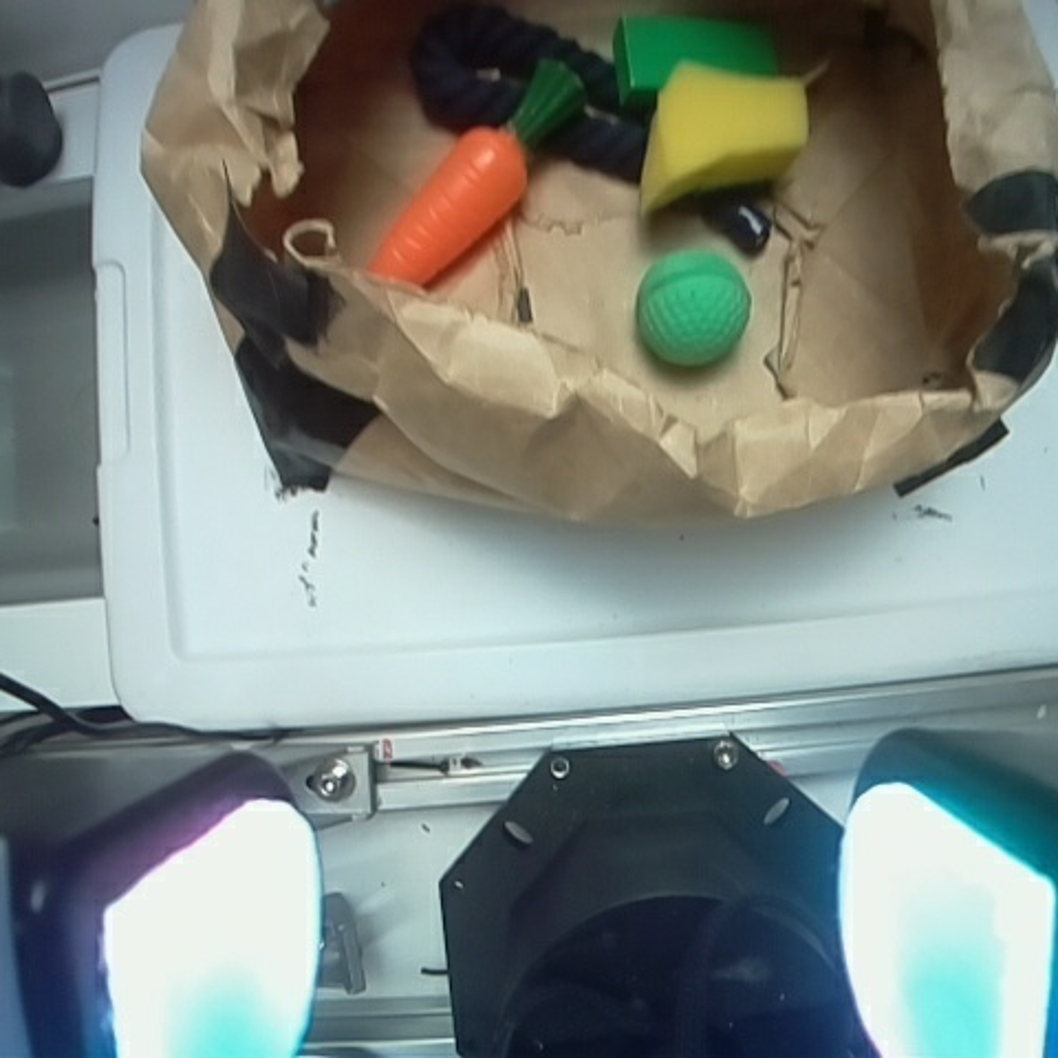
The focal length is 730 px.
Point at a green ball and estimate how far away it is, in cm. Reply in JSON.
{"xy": [693, 309], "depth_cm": 24.3}
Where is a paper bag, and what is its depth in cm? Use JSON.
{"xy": [545, 419], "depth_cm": 16.8}
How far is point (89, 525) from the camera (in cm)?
28.6
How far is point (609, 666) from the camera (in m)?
0.265
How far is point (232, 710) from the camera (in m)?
0.270
